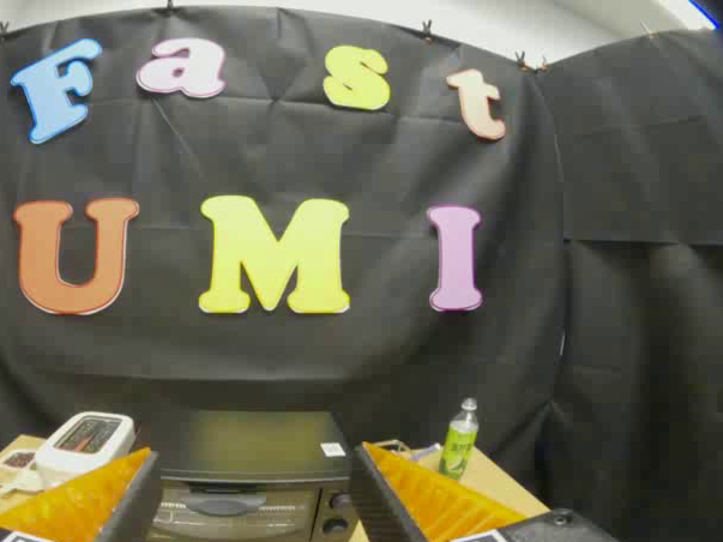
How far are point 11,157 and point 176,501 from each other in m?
0.970

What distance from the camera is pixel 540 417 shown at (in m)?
1.062

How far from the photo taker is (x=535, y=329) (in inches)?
41.82

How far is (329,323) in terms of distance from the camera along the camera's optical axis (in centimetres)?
88.6

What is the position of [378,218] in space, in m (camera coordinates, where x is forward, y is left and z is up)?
(0.967, -0.046, 0.147)

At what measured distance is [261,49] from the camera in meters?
0.918

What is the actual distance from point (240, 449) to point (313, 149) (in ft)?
2.596

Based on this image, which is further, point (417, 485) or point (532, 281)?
point (532, 281)

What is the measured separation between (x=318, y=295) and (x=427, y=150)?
21.62 inches

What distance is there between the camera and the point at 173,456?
41.4 centimetres

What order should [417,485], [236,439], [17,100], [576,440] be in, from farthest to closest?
1. [576,440]
2. [17,100]
3. [236,439]
4. [417,485]

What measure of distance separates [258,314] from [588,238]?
38.67 inches

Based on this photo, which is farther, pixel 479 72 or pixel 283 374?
pixel 479 72

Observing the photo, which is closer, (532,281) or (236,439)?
(236,439)

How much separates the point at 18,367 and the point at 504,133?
1.515 m

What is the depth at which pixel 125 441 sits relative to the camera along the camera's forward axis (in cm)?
47.7

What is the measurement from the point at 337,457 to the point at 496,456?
78.2cm

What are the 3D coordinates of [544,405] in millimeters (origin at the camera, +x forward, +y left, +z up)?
(1068, -604, -443)

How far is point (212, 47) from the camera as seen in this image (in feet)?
2.824

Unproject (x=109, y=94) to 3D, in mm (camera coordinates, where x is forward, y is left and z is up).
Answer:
(765, 596, 559)

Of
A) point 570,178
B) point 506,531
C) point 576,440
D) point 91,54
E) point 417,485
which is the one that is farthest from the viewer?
point 570,178

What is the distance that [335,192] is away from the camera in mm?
947

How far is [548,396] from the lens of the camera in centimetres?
106.9
